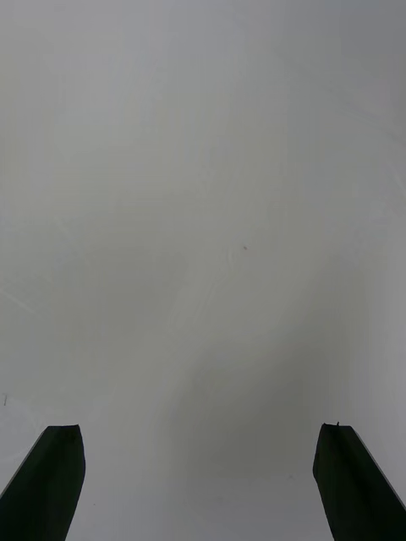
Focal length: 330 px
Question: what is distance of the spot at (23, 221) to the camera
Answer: 205mm

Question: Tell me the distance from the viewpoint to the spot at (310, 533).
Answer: 207mm

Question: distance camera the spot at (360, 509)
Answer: 82mm

